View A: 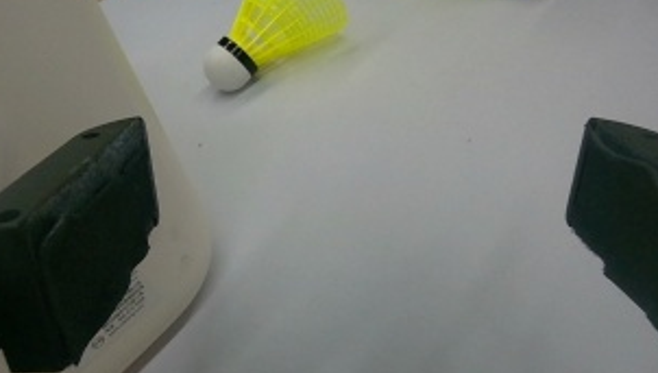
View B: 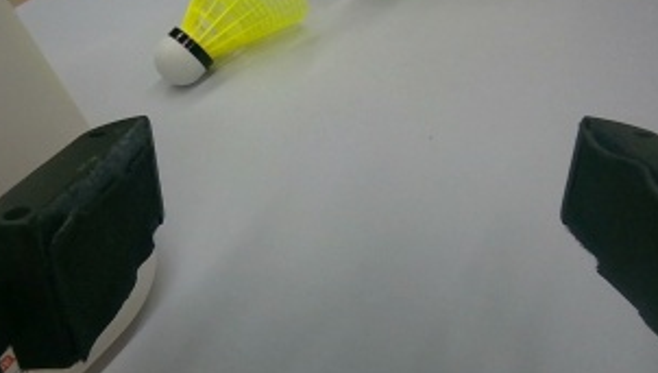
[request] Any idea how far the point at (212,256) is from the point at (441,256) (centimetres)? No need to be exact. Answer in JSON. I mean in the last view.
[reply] {"estimate_cm": 8}
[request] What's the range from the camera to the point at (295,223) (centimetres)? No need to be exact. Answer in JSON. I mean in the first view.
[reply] {"estimate_cm": 19}
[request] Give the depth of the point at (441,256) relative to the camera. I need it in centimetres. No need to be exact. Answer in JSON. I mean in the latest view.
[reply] {"estimate_cm": 16}
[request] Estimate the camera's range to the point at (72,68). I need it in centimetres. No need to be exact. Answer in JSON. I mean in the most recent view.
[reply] {"estimate_cm": 29}
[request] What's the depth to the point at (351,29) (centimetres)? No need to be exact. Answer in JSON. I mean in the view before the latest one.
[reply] {"estimate_cm": 29}
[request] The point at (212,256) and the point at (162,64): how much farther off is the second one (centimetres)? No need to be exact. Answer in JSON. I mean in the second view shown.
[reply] {"estimate_cm": 7}
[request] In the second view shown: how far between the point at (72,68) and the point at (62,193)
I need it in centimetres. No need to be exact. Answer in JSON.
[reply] {"estimate_cm": 26}
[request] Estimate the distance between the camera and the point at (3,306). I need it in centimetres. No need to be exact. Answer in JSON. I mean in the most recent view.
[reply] {"estimate_cm": 7}
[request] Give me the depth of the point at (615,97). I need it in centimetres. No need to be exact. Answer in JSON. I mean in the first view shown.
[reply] {"estimate_cm": 20}
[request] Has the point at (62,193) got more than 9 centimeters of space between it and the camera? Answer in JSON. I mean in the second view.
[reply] {"estimate": false}
